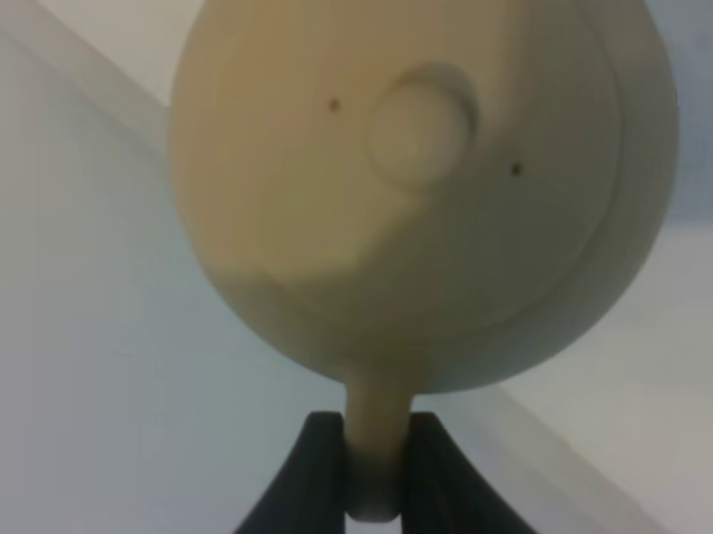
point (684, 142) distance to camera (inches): 7.9
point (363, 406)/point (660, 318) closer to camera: point (363, 406)
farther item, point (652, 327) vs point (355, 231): point (652, 327)
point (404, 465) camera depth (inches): 4.4
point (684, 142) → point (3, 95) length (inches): 11.9
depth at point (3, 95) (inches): 13.1
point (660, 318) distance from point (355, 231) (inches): 8.0
